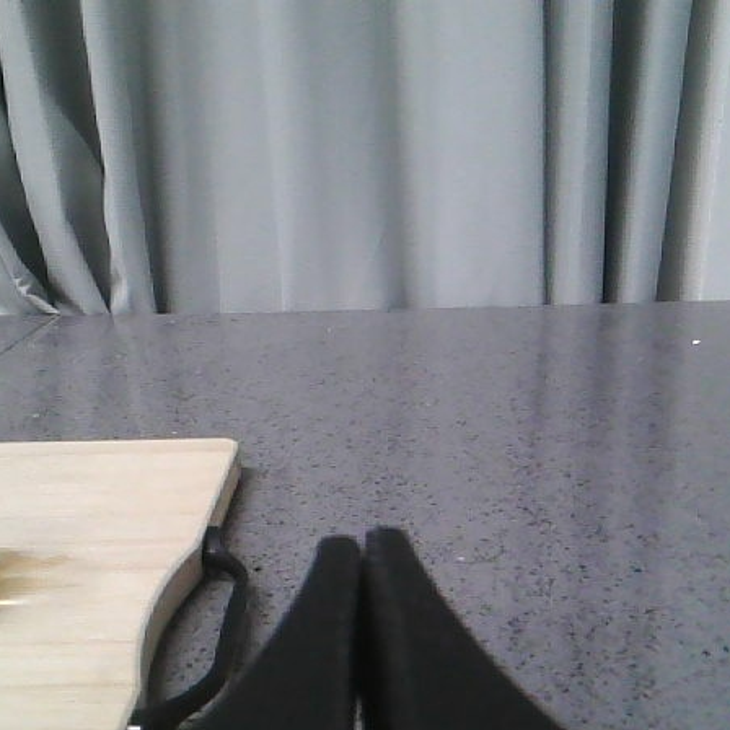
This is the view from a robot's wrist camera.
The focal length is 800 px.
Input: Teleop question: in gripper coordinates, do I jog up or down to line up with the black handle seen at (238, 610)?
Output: Down.
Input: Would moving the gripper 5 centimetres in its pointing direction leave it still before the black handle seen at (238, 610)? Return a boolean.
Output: True
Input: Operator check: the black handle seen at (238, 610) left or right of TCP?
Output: Left.
